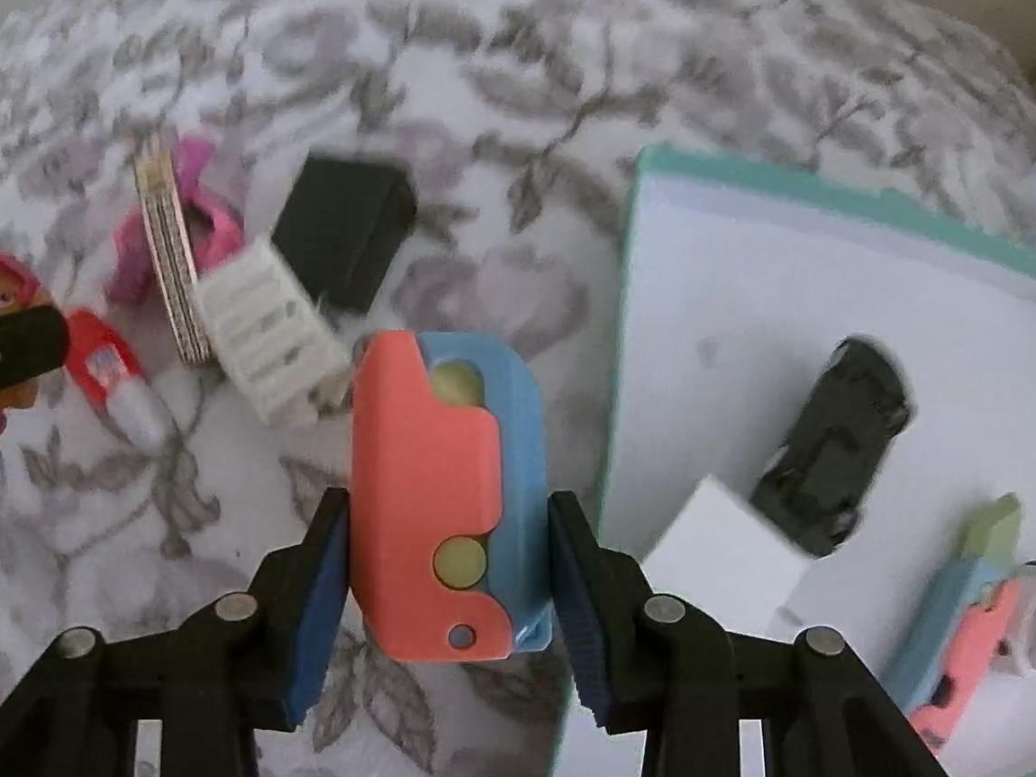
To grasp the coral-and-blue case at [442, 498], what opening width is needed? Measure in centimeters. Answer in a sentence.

The real width of the coral-and-blue case at [442, 498] is roughly 3.8 centimeters.

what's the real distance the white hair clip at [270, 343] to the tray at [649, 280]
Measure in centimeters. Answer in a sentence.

A straight line from the white hair clip at [270, 343] to the tray at [649, 280] would be 12.8 centimeters long.

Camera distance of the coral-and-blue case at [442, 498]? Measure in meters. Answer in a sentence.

The coral-and-blue case at [442, 498] is at a depth of 0.100 meters.

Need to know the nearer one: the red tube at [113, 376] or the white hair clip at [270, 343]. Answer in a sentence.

Weighing the red tube at [113, 376] against the white hair clip at [270, 343] for camera distance, the nearer is the white hair clip.

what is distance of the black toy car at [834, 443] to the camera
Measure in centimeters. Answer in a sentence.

Looking through the camera, the black toy car at [834, 443] is about 13.0 centimeters away.

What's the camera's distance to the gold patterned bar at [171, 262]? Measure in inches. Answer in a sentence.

The camera is separated from the gold patterned bar at [171, 262] by 7.0 inches.

